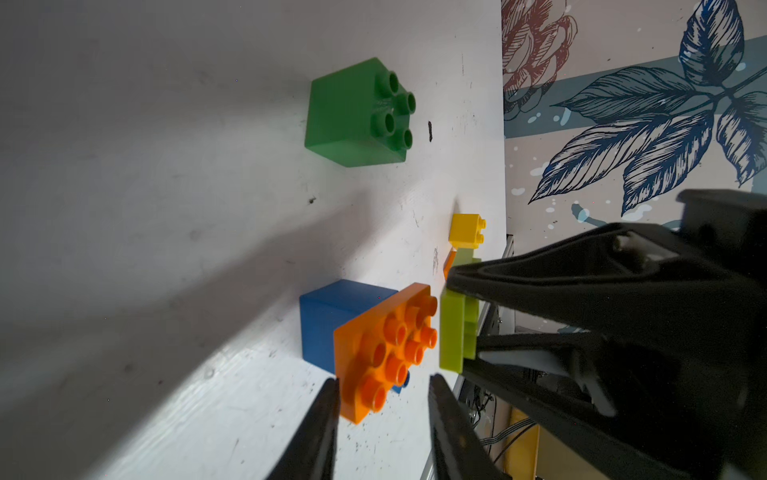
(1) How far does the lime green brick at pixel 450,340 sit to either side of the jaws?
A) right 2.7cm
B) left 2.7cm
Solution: A
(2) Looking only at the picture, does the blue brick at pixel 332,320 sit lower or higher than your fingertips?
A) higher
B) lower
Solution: A
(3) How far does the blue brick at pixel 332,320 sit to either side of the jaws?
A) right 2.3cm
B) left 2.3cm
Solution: B
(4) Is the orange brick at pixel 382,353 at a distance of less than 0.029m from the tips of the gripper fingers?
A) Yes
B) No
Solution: A
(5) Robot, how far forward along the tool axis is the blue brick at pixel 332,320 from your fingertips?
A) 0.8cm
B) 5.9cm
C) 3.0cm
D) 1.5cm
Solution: C
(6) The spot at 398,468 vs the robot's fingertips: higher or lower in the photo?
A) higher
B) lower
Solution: B
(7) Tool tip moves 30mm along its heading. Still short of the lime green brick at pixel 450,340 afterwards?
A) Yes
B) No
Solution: B
